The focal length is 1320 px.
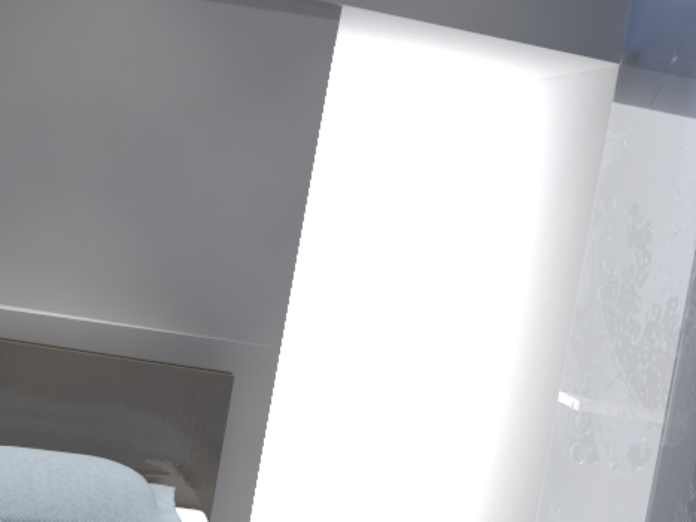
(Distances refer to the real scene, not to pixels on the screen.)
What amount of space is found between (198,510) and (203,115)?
3.94 feet

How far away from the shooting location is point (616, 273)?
13.4ft

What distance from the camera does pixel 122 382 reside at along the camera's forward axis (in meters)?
3.89

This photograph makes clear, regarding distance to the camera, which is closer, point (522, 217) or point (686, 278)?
point (686, 278)

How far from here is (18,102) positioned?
13.1 ft

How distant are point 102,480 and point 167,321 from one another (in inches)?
29.9

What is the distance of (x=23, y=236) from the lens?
4.02m

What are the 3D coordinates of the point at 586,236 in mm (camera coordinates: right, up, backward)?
(797, 83, -4424)

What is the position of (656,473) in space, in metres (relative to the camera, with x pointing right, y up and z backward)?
(0.84, -0.58, -3.61)

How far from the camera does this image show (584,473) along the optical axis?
4069mm

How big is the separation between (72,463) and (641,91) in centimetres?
205

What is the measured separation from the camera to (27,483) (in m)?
3.38

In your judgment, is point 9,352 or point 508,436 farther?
point 508,436

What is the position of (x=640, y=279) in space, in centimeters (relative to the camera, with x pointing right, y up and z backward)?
(86, -5, -391)

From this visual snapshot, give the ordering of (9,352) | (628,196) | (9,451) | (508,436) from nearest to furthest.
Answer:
(9,451)
(9,352)
(628,196)
(508,436)

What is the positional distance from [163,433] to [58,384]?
0.34 metres

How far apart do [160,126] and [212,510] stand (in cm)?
122

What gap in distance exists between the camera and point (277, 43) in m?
4.13

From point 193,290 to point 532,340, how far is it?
132 cm

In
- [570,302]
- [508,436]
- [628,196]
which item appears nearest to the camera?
[628,196]

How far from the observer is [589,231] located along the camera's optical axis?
435cm

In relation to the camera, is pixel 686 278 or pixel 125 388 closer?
pixel 686 278

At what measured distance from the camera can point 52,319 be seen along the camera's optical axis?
13.0 ft
